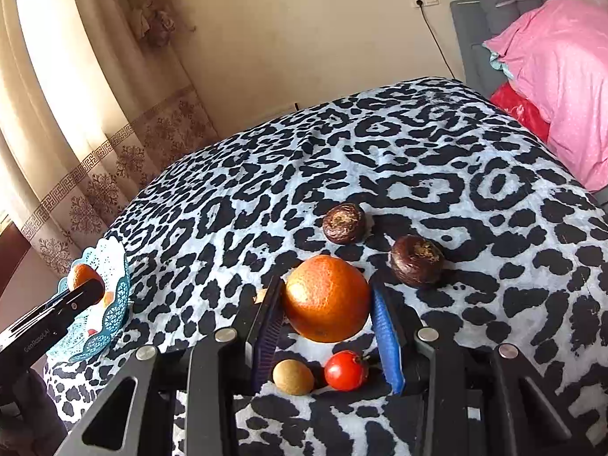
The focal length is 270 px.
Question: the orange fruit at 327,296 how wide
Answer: 3.5 cm.

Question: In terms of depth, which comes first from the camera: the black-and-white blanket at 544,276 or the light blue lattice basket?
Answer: The black-and-white blanket.

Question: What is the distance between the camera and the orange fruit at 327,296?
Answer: 10.3 cm.

